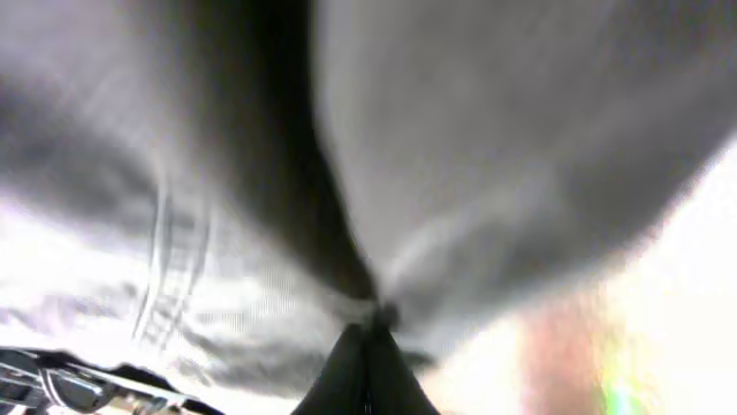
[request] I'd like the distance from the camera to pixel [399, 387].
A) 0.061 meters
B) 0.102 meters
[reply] A)
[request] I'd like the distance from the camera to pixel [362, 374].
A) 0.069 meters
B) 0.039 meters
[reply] A)
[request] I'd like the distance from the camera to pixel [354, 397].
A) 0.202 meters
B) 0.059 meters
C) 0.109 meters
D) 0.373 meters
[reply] B)
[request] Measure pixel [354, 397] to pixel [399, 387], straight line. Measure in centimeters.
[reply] 0.8 centimeters.
